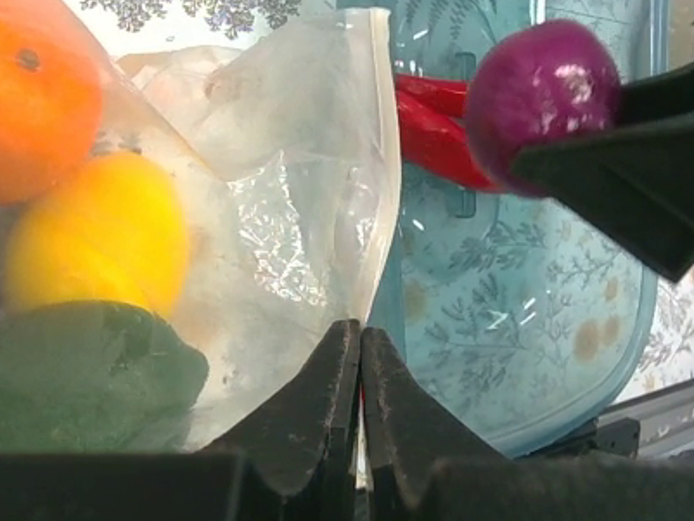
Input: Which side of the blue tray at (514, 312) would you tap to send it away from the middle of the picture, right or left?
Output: left
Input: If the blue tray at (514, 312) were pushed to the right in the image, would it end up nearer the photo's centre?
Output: no
